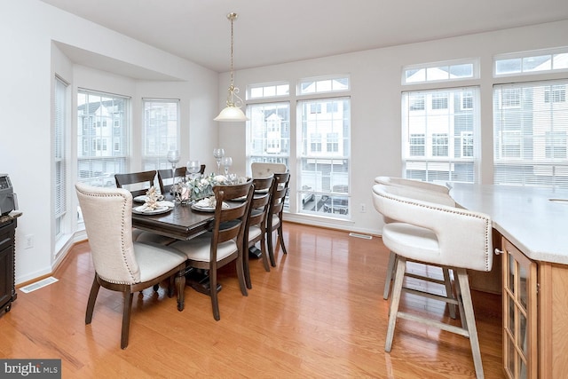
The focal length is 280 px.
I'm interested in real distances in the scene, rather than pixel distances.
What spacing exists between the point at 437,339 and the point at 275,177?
1911 mm

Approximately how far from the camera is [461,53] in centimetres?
376

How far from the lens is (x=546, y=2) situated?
2936 mm

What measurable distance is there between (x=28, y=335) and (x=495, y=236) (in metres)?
3.52

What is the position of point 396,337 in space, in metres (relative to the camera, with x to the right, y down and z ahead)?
(0.78, 1.02, 1.96)

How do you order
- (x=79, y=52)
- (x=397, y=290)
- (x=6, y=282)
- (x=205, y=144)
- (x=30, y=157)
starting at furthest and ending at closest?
(x=205, y=144), (x=79, y=52), (x=30, y=157), (x=6, y=282), (x=397, y=290)

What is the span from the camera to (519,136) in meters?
3.60

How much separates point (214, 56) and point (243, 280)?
372cm

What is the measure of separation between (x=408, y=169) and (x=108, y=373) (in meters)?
4.08

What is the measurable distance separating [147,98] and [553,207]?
204 inches

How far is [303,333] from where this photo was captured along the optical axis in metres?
2.02

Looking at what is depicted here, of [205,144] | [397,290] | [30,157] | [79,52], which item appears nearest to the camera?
[397,290]

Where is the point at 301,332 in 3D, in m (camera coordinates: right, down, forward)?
(0.12, 1.02, 2.03)

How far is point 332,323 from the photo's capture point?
2.12 meters

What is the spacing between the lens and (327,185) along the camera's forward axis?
482cm

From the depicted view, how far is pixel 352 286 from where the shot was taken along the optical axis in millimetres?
2711

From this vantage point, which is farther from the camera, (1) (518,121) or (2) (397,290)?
(1) (518,121)

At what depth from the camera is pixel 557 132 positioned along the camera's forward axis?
3424 millimetres

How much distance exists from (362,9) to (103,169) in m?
4.13

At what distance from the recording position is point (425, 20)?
3344 mm

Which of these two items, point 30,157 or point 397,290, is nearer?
point 397,290

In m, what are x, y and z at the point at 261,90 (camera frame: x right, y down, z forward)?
(-0.42, -1.83, 5.23)

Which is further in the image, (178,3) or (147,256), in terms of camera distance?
(178,3)
